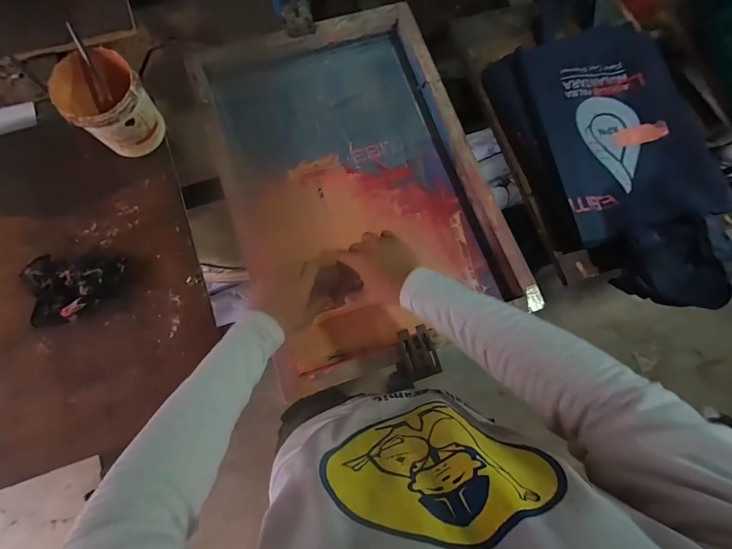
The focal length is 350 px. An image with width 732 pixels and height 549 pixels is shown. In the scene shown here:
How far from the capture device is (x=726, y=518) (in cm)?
22.8

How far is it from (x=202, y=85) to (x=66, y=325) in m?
0.481

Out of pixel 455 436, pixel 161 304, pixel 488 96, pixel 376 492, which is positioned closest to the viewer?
pixel 376 492

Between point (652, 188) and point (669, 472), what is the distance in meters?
0.597

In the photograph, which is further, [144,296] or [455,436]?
[144,296]

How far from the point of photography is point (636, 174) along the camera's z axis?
70.1cm

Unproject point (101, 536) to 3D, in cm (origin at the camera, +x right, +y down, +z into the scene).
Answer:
(-19.3, 19.1, 25.0)

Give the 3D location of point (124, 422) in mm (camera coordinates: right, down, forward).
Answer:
(-372, 228, 526)

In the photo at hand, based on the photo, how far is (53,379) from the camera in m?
0.521

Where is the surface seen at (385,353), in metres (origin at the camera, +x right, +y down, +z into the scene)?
(0.032, 0.134, 0.603)

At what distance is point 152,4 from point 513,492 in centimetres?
114.5

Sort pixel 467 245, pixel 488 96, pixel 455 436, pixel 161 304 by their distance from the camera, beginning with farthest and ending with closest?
pixel 488 96 > pixel 467 245 > pixel 161 304 > pixel 455 436

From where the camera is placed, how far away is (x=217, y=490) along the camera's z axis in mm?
1340

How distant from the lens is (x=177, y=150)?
122.8 cm

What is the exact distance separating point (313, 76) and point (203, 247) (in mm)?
651

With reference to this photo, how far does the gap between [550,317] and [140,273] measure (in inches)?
69.91

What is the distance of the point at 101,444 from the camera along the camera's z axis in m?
0.511

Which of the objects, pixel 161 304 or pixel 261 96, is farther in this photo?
pixel 261 96

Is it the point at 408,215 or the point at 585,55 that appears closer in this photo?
the point at 408,215

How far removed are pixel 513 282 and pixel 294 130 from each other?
49.1 cm

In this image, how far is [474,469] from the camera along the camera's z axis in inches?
11.20

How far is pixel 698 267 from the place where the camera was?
613 mm

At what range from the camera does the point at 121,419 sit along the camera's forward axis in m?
0.526
